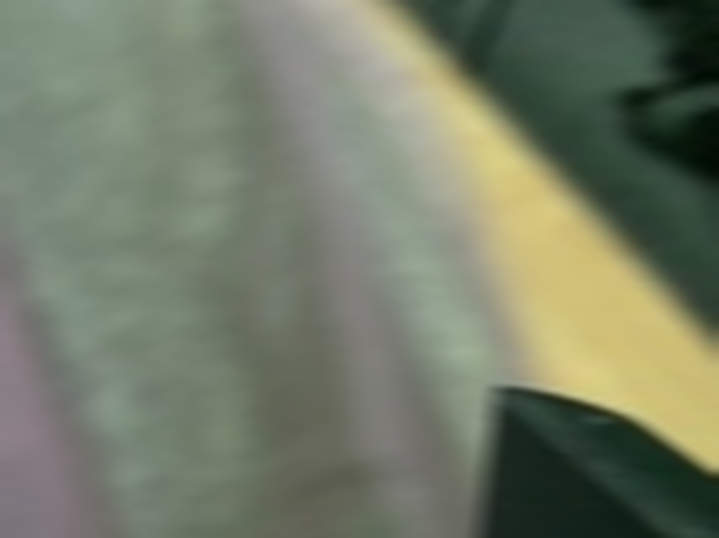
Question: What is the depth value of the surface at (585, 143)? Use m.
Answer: Somewhere near 1.54 m.

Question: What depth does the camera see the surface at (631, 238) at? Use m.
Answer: 1.47 m.

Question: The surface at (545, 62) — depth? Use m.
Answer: Estimated at 1.61 m.

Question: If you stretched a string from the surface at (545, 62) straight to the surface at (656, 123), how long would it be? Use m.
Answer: Approximately 0.16 m.

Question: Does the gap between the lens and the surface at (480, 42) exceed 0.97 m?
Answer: yes

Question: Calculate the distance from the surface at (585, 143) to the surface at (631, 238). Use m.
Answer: Around 0.15 m.

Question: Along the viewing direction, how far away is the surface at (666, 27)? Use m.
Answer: I'd say 1.75 m.

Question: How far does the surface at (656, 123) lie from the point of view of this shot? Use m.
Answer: Looks like 1.58 m.

